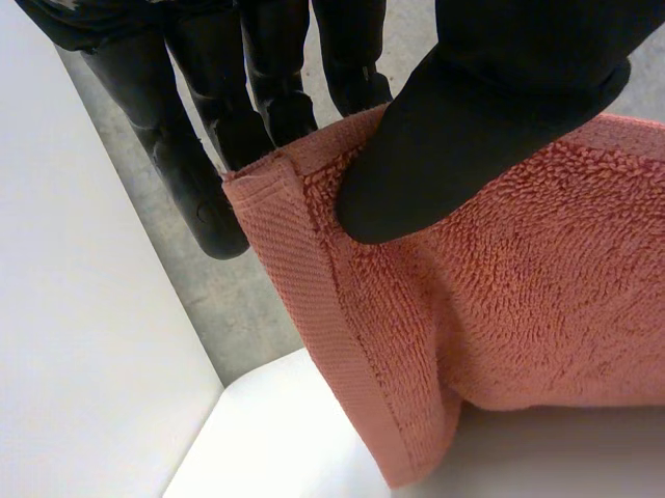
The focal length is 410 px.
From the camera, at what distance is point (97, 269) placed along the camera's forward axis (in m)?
0.461

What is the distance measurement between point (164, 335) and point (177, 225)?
6.90 inches

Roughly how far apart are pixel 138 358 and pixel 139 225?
22.1cm

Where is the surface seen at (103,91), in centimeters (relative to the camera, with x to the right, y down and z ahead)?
(-34.2, -23.9, 60.1)

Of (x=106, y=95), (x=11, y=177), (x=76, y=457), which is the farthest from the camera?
(x=106, y=95)

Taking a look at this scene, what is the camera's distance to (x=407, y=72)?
59.8 cm

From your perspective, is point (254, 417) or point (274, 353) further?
point (274, 353)

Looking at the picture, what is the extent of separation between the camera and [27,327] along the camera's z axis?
0.340 metres

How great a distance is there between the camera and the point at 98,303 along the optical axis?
43.8cm

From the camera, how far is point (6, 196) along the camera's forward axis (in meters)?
0.381

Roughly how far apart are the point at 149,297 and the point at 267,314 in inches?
6.99

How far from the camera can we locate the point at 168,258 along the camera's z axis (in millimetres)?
629

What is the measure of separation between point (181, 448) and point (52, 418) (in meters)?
0.168

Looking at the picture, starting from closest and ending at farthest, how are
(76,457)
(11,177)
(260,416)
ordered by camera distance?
(76,457)
(11,177)
(260,416)

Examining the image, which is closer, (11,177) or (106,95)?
(11,177)

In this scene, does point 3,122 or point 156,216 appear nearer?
point 3,122

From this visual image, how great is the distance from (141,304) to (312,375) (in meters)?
0.235

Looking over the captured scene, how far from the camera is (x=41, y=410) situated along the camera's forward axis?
12.47 inches

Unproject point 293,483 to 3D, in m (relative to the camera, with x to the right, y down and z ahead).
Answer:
(-0.031, 0.182, 0.317)

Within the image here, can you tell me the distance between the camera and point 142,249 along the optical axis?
581 mm

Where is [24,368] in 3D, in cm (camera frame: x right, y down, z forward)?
(-24.5, 9.2, 32.0)

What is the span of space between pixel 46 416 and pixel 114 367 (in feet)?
0.323

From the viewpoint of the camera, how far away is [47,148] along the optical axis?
1.532ft
